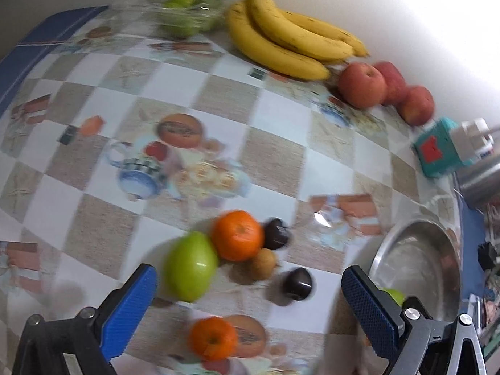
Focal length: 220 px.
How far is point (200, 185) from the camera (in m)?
0.201
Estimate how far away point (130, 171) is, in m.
0.189
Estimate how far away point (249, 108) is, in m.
0.236
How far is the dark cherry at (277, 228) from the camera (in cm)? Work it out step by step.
Physical span ≈ 2.6 cm
Opposite edges: (277, 218), (277, 249)
Apparent span = 249 - 218 = 31 px
Depth = focal length * physical span / apparent span = 220 * 2.6 / 31 = 18.5 cm
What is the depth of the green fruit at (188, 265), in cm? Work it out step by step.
Physical span ≈ 3.5 cm
Opposite edges: (168, 255), (213, 277)
Apparent span = sqrt((213 - 168)^2 + (277 - 255)^2) = 50 px
Depth = focal length * physical span / apparent span = 220 * 3.5 / 50 = 15.4 cm
